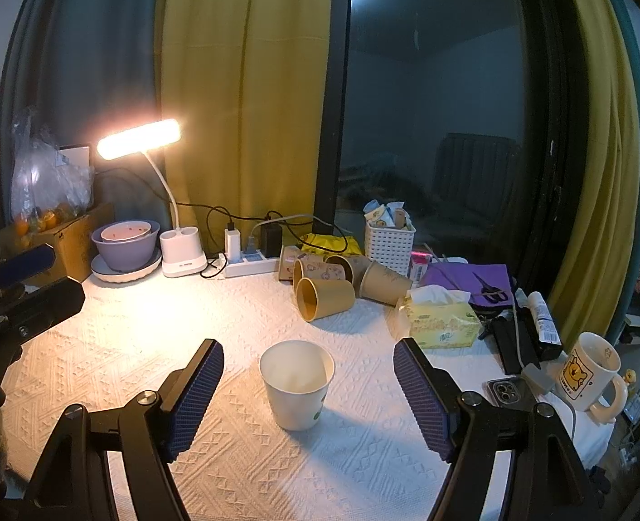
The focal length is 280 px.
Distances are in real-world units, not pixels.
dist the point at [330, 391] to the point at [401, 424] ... 9.5 cm
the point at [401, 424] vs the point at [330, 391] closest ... The point at [401, 424]
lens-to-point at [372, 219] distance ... 57.2 cm
